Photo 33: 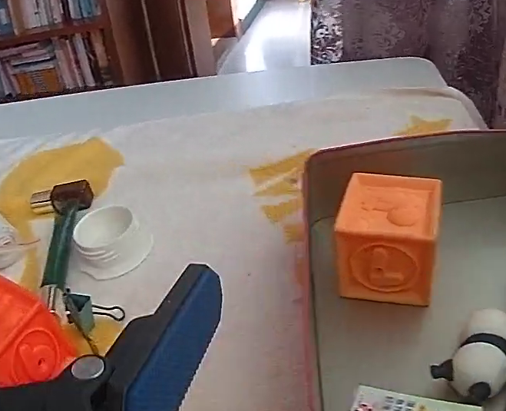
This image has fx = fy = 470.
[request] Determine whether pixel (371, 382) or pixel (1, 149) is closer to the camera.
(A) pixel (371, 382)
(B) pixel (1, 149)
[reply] (A)
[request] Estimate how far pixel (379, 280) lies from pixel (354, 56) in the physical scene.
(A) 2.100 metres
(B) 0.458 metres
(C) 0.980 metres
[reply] (B)
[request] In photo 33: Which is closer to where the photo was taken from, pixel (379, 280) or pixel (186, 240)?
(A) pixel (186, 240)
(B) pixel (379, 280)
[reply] (B)
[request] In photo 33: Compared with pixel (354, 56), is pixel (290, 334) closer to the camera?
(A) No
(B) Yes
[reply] (B)
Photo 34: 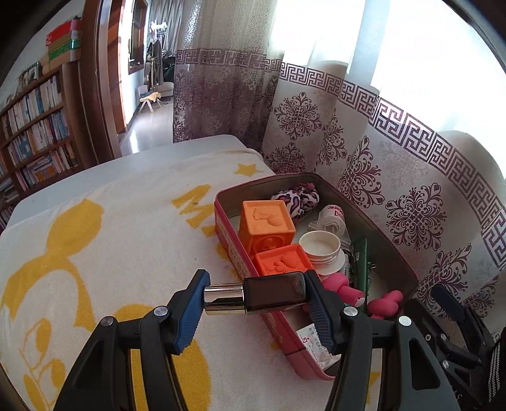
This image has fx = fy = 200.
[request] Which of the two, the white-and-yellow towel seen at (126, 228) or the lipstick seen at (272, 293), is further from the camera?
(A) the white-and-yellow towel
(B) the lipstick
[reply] (A)
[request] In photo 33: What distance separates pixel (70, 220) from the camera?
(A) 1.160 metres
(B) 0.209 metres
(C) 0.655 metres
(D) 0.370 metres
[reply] (D)
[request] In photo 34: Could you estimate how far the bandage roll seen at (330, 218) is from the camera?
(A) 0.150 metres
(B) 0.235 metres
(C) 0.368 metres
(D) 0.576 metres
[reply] (B)
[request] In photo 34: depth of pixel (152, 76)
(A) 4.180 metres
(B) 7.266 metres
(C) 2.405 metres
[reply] (C)
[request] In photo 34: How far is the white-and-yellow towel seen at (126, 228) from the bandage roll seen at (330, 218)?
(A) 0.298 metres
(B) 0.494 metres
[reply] (A)
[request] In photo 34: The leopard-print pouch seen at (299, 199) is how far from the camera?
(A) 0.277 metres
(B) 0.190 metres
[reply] (A)
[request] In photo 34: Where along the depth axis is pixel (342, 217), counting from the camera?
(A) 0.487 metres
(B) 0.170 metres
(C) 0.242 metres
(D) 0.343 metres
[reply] (C)
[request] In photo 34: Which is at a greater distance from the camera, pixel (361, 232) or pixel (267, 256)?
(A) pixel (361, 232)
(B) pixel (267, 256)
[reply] (A)
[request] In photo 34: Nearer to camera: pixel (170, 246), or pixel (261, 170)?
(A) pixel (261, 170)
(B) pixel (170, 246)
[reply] (B)
